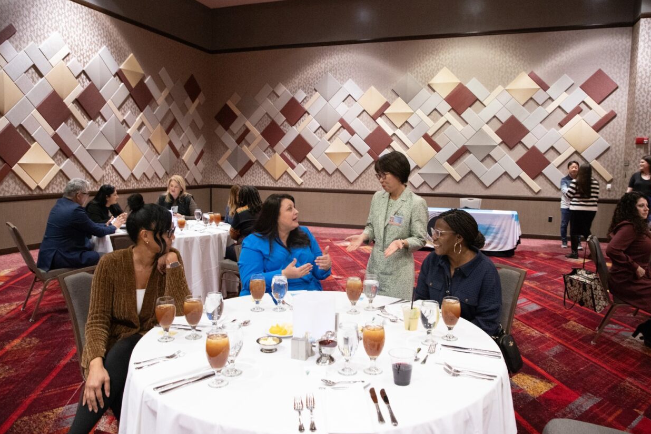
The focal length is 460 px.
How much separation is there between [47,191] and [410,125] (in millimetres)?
5848

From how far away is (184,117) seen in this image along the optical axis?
8.81 metres

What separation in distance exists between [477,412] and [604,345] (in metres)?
2.73

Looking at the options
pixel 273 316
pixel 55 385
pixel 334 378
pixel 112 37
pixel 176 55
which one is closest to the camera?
pixel 334 378

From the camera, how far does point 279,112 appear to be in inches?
357

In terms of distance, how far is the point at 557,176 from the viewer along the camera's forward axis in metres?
7.73

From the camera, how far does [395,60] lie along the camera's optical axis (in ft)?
27.5

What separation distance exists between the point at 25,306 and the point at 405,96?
6.64 meters

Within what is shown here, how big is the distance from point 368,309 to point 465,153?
6.77 metres

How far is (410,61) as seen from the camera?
27.3ft

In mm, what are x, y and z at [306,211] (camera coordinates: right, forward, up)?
(-378, 9150, 110)

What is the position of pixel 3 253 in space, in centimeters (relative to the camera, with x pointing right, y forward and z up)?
(-412, 598, -47)

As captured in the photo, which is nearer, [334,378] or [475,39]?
[334,378]

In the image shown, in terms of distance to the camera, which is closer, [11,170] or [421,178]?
[11,170]

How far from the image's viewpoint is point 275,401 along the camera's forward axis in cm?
120

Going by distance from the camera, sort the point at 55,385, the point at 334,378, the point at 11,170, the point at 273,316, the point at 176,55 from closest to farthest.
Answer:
the point at 334,378 < the point at 273,316 < the point at 55,385 < the point at 11,170 < the point at 176,55

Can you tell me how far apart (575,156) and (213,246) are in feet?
20.8

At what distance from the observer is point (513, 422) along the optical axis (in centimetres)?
142

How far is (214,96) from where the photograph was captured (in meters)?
9.60

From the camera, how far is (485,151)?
8008 mm

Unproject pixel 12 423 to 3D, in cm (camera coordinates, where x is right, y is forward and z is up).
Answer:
(-150, 225, -99)

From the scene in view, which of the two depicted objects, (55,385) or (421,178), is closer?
(55,385)

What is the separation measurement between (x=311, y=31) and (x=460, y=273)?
776 centimetres
